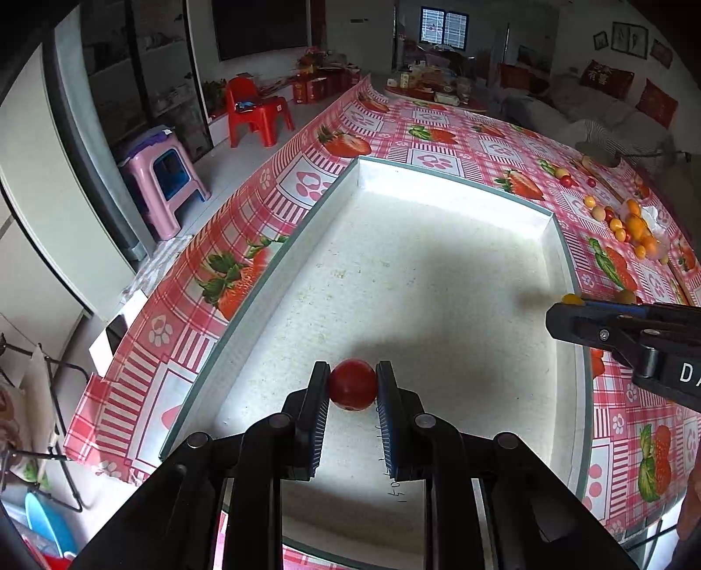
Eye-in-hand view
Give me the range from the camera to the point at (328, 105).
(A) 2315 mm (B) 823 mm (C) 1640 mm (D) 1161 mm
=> A
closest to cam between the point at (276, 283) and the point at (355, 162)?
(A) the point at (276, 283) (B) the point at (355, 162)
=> A
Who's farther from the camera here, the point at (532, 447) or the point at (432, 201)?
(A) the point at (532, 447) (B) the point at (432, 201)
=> B
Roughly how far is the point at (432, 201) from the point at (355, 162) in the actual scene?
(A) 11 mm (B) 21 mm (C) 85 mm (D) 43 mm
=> C
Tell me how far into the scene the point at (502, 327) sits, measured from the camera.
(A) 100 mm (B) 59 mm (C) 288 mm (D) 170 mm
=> D
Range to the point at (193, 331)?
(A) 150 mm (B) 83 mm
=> A
